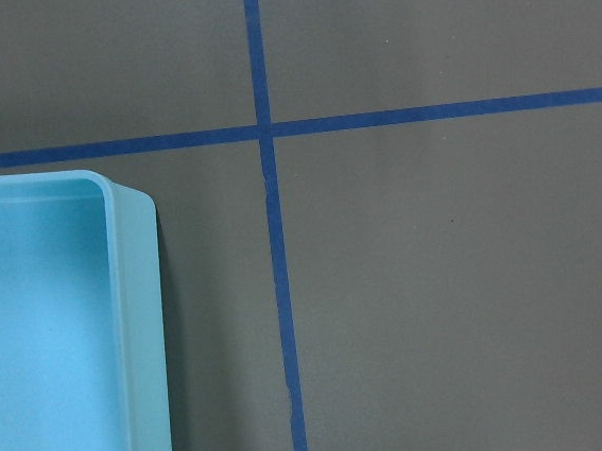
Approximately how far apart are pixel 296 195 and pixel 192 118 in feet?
0.301

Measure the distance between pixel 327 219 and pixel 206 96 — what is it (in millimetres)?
123

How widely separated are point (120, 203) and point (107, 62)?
0.462 feet

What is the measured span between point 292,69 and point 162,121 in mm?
99

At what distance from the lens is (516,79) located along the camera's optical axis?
346 mm

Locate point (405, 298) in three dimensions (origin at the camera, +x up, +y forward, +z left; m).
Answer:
(-0.053, 0.355, -0.076)

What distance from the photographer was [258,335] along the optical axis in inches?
14.04

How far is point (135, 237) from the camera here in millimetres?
286

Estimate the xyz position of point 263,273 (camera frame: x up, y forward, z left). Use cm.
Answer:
(-3.4, 35.4, 2.7)

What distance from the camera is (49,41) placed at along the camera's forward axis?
34.4 cm

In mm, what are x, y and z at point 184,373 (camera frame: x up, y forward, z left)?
(-106, 358, 84)

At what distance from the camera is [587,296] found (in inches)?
13.98

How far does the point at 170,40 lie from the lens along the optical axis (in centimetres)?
34.4

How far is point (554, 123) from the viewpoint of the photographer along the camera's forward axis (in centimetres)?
34.8

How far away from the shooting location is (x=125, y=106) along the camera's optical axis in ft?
1.138

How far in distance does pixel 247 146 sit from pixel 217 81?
0.051 metres

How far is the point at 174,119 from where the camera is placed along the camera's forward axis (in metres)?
0.347

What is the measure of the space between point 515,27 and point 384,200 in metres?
0.155
